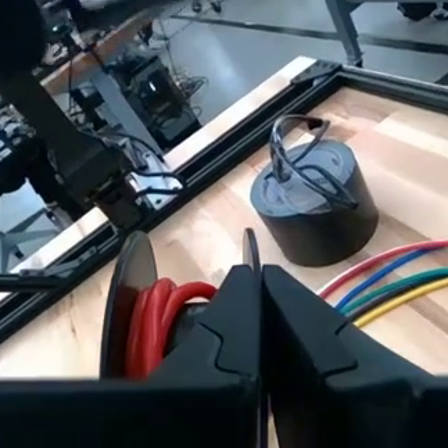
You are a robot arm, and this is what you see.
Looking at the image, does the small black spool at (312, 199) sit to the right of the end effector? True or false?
True.

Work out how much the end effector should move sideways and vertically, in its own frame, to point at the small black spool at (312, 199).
7.6 centimetres right, 7.3 centimetres down.

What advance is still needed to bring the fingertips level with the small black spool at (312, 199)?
27.4 centimetres.

